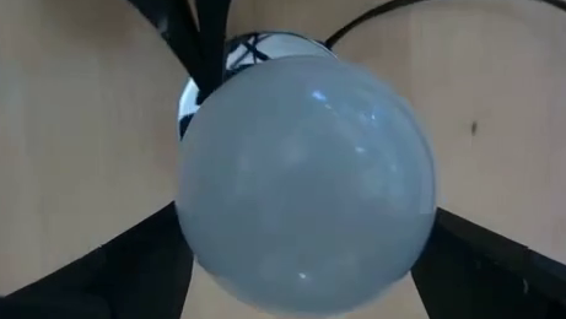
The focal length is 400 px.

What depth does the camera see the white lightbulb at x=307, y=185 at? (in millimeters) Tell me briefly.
Depth: 80 mm.
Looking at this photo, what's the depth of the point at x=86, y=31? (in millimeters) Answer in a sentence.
That's 206 mm.
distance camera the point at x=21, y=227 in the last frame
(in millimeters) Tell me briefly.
About 217 mm from the camera.
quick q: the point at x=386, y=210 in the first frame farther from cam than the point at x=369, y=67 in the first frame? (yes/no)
No
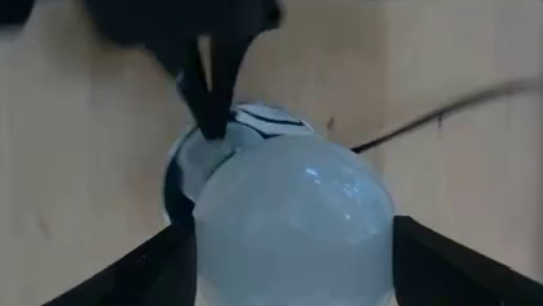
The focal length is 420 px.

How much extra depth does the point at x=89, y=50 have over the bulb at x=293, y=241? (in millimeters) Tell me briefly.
Close to 127 mm.
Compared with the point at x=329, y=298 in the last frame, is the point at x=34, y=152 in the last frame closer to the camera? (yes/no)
No
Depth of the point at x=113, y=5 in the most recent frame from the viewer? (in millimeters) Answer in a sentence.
That's 103 mm.
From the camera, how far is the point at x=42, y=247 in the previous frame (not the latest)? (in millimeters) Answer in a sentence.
The point at x=42, y=247 in the previous frame (not the latest) sits about 221 mm away.
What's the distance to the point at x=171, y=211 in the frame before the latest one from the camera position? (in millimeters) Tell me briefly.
Close to 93 mm.
